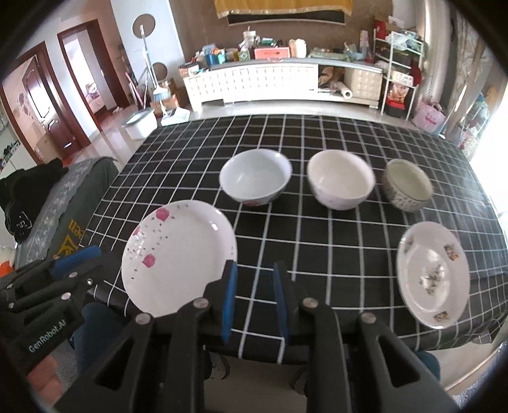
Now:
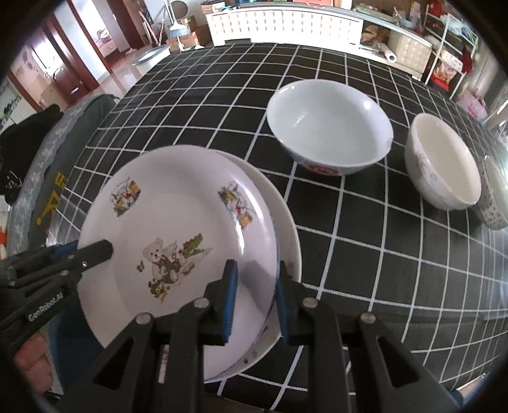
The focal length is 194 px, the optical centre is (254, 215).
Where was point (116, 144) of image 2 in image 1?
[128, 199]
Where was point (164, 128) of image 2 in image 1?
[163, 188]
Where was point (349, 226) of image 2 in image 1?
[274, 233]
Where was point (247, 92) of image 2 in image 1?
[216, 161]
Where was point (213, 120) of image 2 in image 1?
[194, 183]
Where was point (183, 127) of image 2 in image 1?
[175, 188]
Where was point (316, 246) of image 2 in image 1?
[254, 246]
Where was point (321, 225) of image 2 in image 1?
[256, 234]
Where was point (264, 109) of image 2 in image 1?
hidden
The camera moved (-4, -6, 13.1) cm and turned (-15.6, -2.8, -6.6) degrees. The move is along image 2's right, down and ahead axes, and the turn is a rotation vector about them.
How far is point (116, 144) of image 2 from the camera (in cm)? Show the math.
In image 1: (128, 199)
Lens distortion: too large to triangulate
Estimated depth ≈ 24.7 cm
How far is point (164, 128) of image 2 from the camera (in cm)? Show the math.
In image 1: (163, 188)
Lens distortion: too large to triangulate
Estimated depth ≈ 23.7 cm
